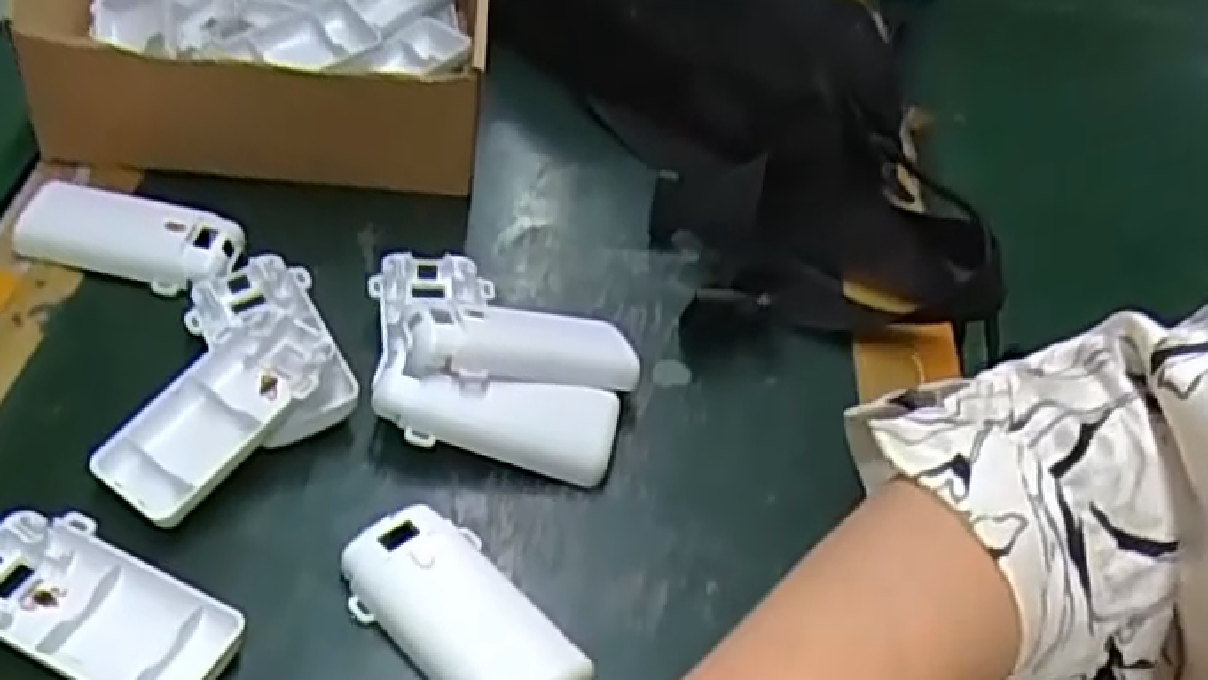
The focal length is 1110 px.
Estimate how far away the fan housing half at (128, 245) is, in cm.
48.8
